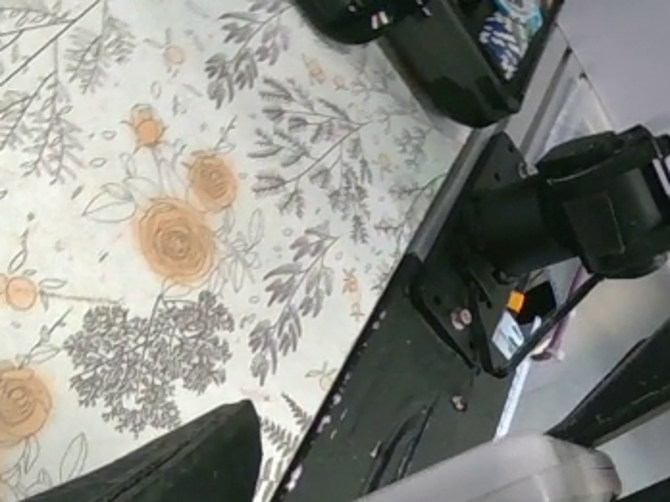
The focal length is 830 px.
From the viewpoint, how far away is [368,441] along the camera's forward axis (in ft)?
1.46

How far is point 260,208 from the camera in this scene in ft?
1.46

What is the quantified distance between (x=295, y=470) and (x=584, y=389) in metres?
0.31

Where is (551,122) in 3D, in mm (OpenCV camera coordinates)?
(192, -115, 722)

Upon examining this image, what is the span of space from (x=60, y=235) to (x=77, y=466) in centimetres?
9.3

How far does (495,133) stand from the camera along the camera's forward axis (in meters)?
0.64

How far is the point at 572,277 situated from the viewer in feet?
2.15

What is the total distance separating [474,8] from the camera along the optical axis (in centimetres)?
55.6

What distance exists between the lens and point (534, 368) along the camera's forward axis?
0.58 meters

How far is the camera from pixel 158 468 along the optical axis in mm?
110

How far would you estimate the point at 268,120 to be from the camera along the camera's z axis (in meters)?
0.47

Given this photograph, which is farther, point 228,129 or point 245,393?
point 228,129

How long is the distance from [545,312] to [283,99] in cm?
25.9

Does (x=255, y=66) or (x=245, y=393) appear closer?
(x=245, y=393)

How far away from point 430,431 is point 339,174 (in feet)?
0.52

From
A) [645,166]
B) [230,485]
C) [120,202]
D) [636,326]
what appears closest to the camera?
[230,485]

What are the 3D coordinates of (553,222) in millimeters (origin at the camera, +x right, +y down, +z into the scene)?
(140, -19, 521)

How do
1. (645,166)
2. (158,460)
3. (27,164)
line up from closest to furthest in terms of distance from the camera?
(158,460)
(27,164)
(645,166)

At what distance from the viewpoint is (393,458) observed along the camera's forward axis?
17.85 inches

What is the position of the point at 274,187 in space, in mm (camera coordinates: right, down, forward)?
(-29, -33, 457)

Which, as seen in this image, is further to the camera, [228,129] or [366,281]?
[366,281]

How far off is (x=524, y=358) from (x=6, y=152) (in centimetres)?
34.7

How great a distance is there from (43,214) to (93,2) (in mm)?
109
